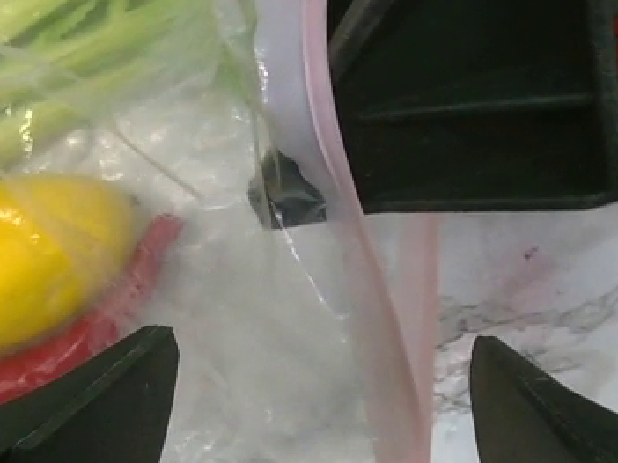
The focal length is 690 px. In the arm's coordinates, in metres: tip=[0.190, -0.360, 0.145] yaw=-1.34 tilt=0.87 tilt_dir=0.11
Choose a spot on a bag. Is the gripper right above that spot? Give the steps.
Bag: at (46, 64)
Where the gripper would land: (285, 311)
Offset right in the picture ≈ -0.084 m
Offset up in the picture ≈ 0.091 m
Picture right, in the arm's axes = (cos(yaw), sin(yaw)) = (cos(-1.34), sin(-1.34)) = (0.229, -0.973)
Picture up, in the arm's axes = (-sin(yaw), cos(yaw)) = (0.973, 0.229)
Move = offset right × picture right + offset up × picture up = -0.084 × (0.229, -0.973) + 0.091 × (0.973, 0.229) = (0.069, 0.103) m
Goal = tip + move = (0.190, -0.360) + (0.069, 0.103) = (0.259, -0.257) m
Length of the move = √(0.069² + 0.103²) = 0.124 m
Lined up (within 0.02 m)? 0.124 ≥ 0.02, so no
